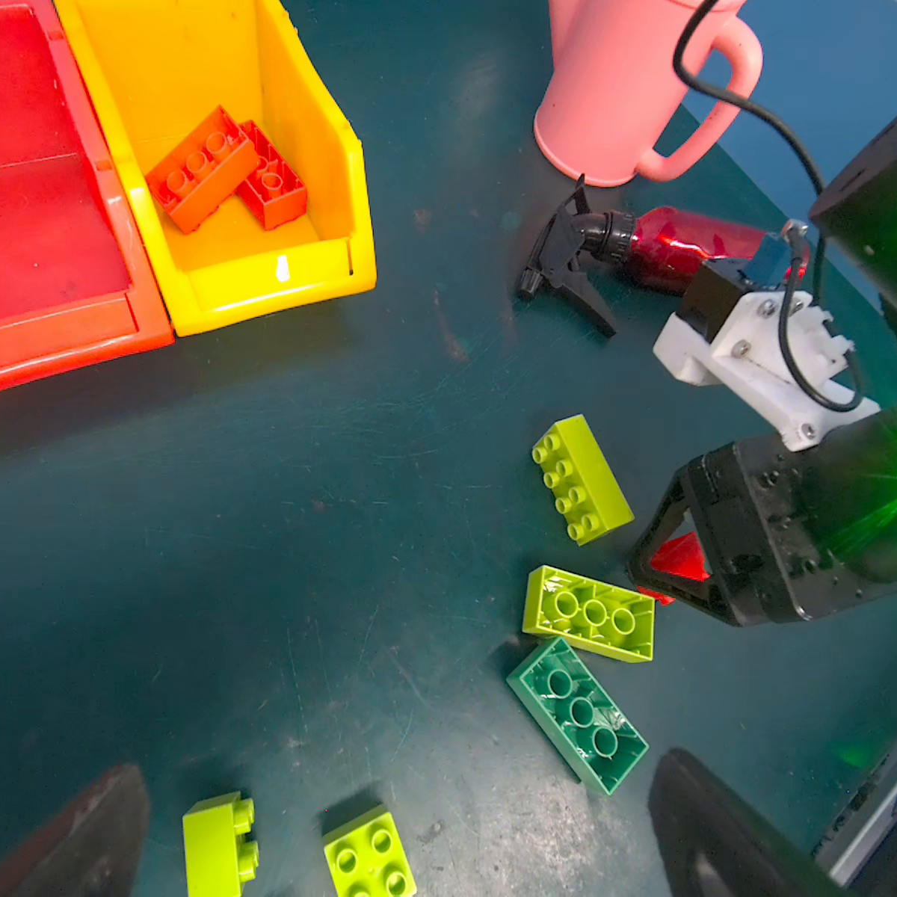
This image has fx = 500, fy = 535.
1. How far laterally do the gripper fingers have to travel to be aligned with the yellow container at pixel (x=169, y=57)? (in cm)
left: 12.9 cm
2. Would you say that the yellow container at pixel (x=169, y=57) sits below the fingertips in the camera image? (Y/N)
N
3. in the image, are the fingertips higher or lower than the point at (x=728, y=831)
higher
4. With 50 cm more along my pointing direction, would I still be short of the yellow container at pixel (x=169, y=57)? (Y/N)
N
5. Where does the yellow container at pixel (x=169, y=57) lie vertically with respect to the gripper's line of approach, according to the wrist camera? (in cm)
up: 16.2 cm
